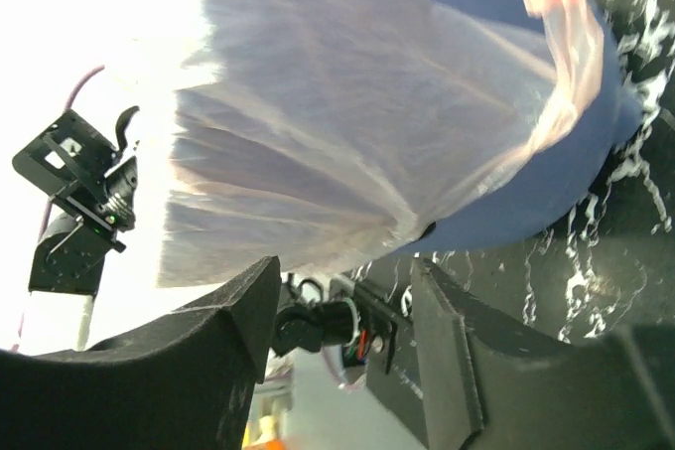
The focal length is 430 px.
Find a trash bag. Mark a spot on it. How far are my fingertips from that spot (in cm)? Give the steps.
Where the fingertips would meet: at (342, 267), depth: about 14.9 cm
Trash bag: at (356, 104), depth: about 15.3 cm
Ahead = object depth - fingertip depth = 15.3 - 14.9 = 0.4 cm
Right of the fingertips: about 0.5 cm
Down from the fingertips: about -5.7 cm
Total distance = sqrt(ahead^2 + right^2 + down^2) = sqrt(0.4^2 + 0.5^2 + (-5.7)^2) = 5.7 cm
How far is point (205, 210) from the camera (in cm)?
15.2
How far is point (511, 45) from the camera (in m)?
0.175
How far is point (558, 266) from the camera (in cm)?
32.7
